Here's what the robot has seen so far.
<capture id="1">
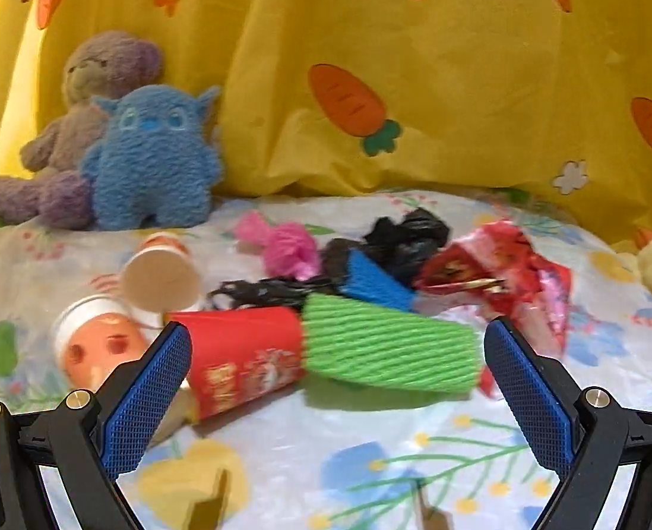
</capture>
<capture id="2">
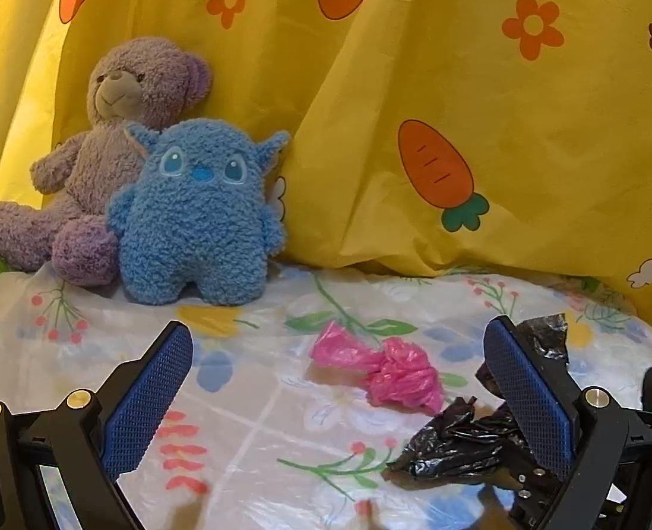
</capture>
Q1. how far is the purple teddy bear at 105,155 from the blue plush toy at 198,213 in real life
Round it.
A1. 8 inches

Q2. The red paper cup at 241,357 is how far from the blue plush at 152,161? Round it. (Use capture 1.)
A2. 13 inches

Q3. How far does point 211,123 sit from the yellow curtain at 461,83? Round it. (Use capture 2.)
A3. 12 inches

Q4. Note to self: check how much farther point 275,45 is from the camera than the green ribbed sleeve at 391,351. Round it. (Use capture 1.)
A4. 6 inches

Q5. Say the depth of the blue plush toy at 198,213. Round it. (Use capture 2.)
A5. 13 inches

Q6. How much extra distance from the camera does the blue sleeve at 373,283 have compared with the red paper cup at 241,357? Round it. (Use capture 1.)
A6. 4 inches

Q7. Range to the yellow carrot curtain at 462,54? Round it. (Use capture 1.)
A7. 15 inches

